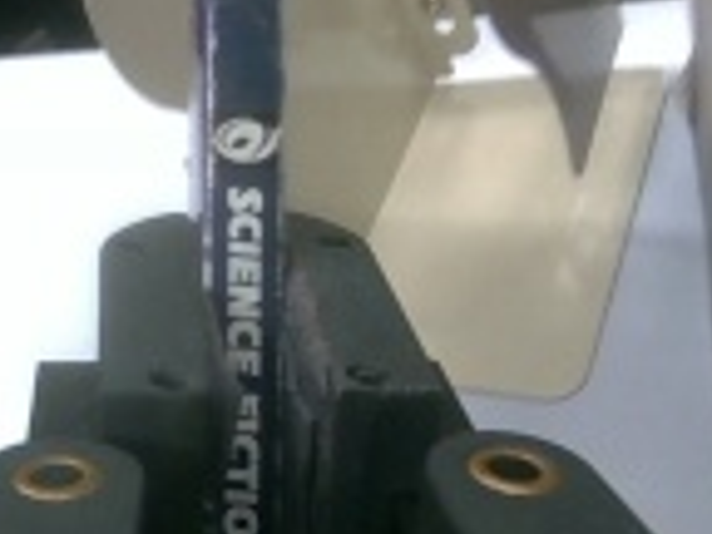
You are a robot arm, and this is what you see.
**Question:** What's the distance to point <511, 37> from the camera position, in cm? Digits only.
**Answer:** 29.9

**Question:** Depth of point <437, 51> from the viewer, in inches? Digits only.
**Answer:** 16.4

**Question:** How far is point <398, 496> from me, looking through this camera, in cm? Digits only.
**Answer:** 8.1

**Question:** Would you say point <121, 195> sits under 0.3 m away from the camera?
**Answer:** Nope.

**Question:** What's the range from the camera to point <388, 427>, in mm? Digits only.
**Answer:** 80

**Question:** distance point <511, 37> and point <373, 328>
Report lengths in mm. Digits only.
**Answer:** 224

